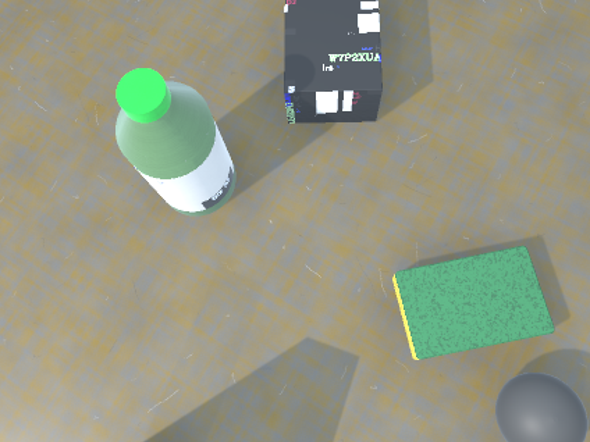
(1) Estimate the camera's range to the ball at [541, 417]. Answer in inches.
Solution: 15.5
(2) Estimate the camera's range to point [103, 150]. Answer in inches.
Solution: 20.2
(3) Estimate the camera's range to the box at [331, 39]. Answer in inches.
Solution: 18.1
